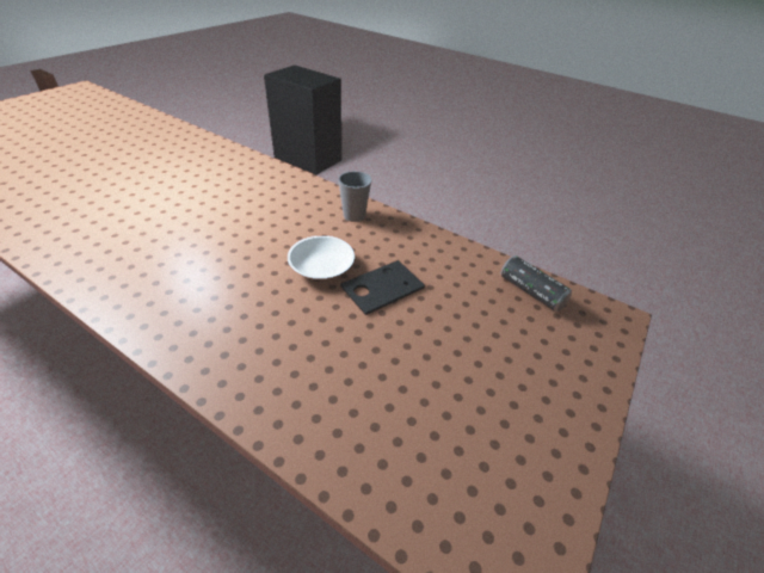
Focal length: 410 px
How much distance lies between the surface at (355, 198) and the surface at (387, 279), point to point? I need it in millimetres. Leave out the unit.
223
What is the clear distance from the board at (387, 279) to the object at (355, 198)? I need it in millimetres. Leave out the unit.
168
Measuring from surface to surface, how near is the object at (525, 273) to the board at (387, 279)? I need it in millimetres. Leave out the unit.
162
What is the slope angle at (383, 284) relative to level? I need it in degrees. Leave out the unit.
0
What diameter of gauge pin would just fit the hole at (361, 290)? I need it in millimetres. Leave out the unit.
32
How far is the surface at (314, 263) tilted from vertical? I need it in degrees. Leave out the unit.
89
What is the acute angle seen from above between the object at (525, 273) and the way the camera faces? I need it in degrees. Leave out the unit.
45
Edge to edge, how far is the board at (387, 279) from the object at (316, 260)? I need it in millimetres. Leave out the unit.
16
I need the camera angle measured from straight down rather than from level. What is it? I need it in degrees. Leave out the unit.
47
